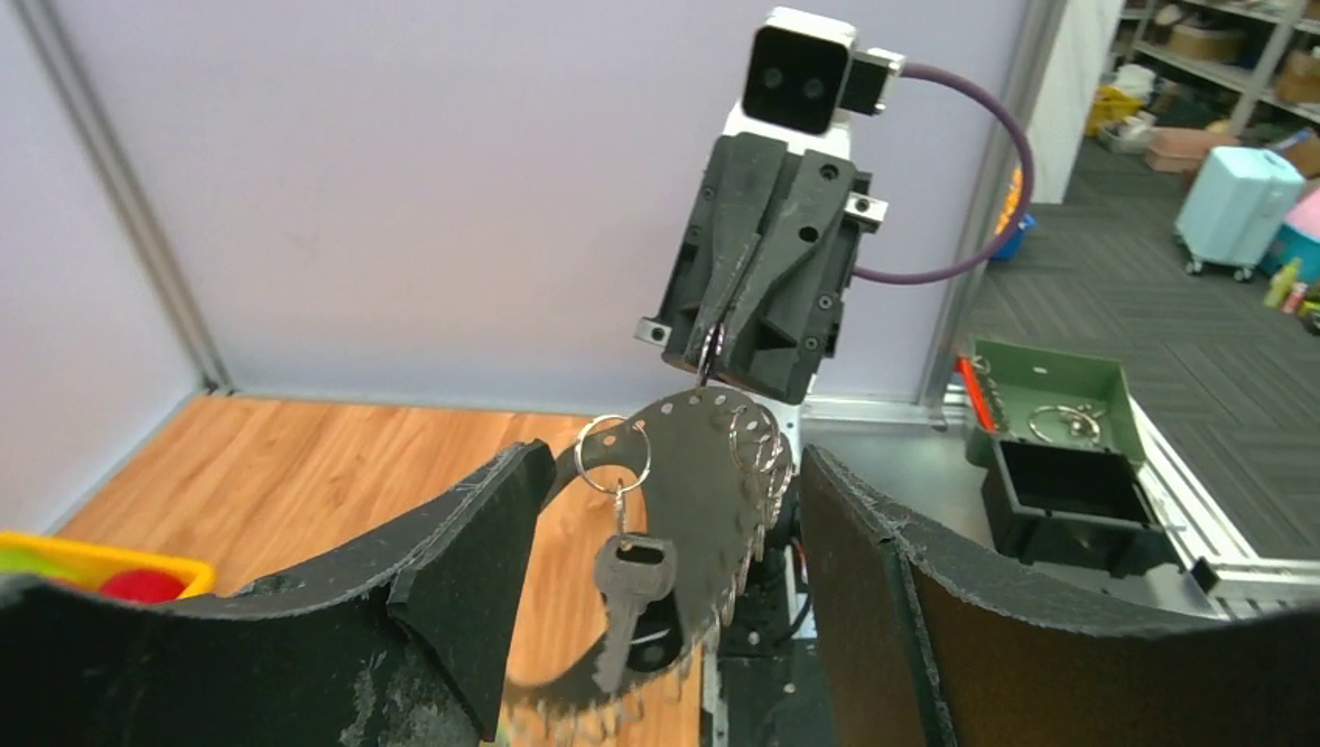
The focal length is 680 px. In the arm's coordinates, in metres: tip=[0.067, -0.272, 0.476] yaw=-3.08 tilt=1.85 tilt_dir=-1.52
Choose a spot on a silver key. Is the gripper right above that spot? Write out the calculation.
Silver key: at (626, 582)
Where the gripper would land: below the picture
Gap right in the picture ≈ -0.013 m
Gap up in the picture ≈ 0.018 m
Picture right, in the arm's axes = (cos(yaw), sin(yaw)) = (cos(-3.08), sin(-3.08)) = (-0.998, -0.062)
Picture up, in the arm's axes = (-sin(yaw), cos(yaw)) = (0.062, -0.998)
Move = gap right · picture right + gap up · picture up = -0.013 · (-0.998, -0.062) + 0.018 · (0.062, -0.998) = (0.014, -0.017) m
New position = tip + move = (0.067, -0.272) + (0.014, -0.017) = (0.081, -0.289) m
Distance to move = √(0.014² + (-0.017)²) = 0.022 m
Lined up (within 0.02 m)? 0.022 ≥ 0.02, so no
